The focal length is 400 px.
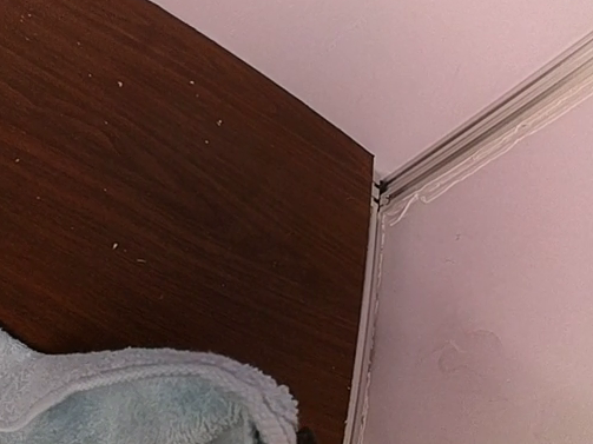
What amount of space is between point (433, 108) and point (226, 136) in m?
0.271

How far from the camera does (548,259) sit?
325mm

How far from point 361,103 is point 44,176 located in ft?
1.279

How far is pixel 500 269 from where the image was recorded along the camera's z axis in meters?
0.372

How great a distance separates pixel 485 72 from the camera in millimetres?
432

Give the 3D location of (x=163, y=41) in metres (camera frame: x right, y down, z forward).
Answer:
(-0.153, -0.210, 0.415)

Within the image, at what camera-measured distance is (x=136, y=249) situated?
0.293 meters

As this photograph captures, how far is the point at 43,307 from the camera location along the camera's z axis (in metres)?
0.228

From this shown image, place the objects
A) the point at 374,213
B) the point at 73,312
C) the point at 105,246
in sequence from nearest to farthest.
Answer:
the point at 73,312 < the point at 105,246 < the point at 374,213

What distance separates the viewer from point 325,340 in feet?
1.202

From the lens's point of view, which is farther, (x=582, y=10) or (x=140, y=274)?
(x=582, y=10)

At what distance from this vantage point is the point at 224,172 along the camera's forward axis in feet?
1.258

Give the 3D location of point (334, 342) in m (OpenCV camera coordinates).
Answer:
(0.037, 0.115, 0.371)

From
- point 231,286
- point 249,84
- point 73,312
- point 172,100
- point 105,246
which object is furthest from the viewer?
point 249,84

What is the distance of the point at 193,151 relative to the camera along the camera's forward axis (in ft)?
1.221

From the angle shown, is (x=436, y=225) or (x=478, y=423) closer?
(x=478, y=423)

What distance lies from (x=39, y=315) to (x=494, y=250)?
0.418m

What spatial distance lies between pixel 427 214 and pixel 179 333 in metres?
0.365

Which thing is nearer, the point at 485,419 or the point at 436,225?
the point at 485,419

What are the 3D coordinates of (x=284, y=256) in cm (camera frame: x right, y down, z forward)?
(-1.1, 3.3, 38.3)

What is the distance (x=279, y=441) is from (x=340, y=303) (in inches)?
12.80

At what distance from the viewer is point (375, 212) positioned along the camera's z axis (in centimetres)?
54.3

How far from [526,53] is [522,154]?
125 mm
